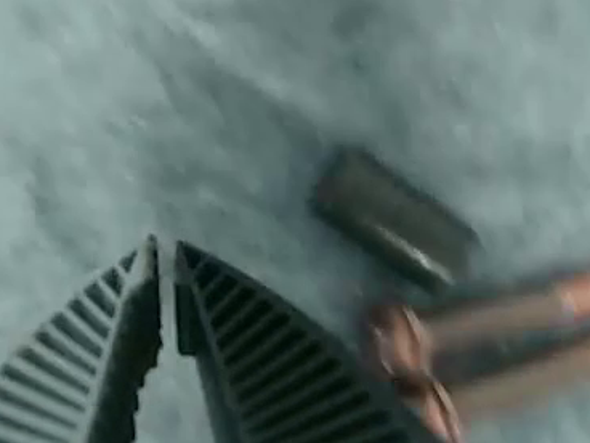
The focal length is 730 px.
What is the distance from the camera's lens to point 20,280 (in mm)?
162

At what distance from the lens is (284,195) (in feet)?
0.553

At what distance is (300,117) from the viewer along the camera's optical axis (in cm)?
16.6

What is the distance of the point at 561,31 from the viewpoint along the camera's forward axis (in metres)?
0.173

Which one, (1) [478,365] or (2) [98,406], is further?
(1) [478,365]

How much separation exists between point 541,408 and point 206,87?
0.112 m

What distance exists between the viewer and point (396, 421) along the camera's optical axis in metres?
0.092

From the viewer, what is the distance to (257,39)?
0.528 feet

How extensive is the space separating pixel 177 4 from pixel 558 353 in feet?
0.395

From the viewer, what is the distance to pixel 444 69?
170 mm

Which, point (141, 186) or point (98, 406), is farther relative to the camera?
point (141, 186)

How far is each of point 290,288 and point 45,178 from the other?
0.203ft

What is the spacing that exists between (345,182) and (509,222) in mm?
44

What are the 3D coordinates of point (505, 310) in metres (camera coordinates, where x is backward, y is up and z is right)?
(-0.178, -0.021, 0.049)

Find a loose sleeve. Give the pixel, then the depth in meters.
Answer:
(393, 217), 0.164 meters

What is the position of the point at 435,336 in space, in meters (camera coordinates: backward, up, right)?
(-0.174, -0.026, 0.032)

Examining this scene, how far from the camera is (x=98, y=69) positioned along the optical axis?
0.508 feet
